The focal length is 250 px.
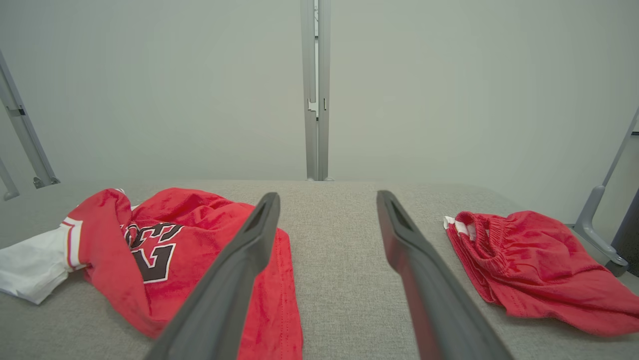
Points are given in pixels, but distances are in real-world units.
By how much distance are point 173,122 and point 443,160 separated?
0.889 metres

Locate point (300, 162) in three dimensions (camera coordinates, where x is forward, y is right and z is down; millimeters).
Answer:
(828, -61, -58)

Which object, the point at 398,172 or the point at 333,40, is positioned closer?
the point at 333,40

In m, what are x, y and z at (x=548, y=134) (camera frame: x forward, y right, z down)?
(0.752, 0.732, -0.145)

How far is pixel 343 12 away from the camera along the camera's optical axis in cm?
65.7

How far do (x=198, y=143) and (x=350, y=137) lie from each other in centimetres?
50.4

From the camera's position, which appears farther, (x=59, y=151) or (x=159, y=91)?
(x=59, y=151)

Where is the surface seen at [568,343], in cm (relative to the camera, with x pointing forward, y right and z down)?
(21.0, 23.0, 15.0)

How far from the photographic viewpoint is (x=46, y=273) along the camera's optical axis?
0.810 ft

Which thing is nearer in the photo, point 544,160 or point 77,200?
point 77,200

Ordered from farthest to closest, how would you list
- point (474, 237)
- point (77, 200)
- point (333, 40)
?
point (333, 40)
point (77, 200)
point (474, 237)

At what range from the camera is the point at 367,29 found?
67.0 centimetres

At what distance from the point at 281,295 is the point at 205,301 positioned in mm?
193

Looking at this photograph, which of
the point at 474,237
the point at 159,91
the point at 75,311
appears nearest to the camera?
the point at 75,311

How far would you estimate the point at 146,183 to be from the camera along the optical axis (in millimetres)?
516

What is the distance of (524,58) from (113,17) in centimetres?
118.4

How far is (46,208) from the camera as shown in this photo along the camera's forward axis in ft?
1.366

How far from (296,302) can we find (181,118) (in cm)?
74.8

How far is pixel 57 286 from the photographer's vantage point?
26.1 cm

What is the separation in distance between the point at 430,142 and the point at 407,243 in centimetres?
79.4

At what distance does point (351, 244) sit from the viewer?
1.075ft

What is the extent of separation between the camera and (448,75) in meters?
0.705

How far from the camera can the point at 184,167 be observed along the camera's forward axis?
0.849 metres
